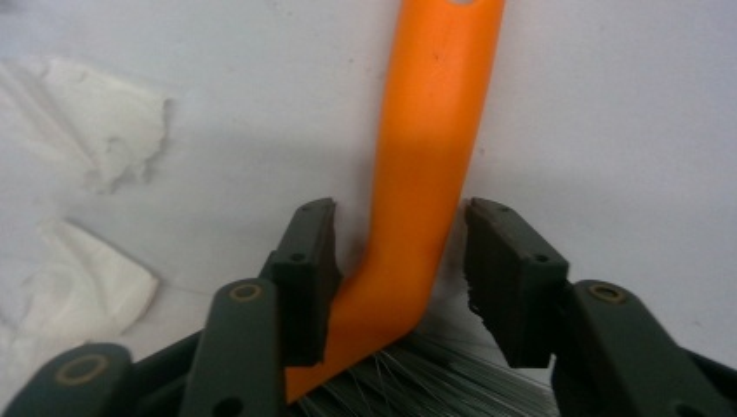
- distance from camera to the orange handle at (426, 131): 9 centimetres
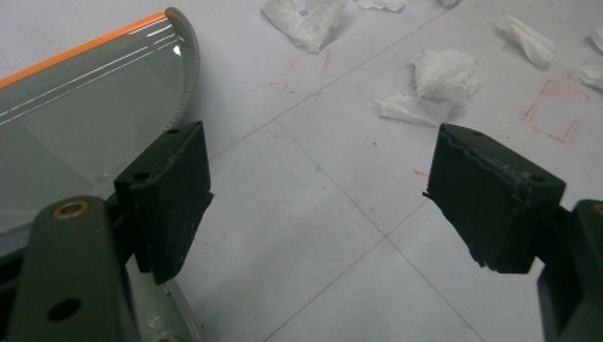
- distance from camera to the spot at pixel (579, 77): 19 centimetres
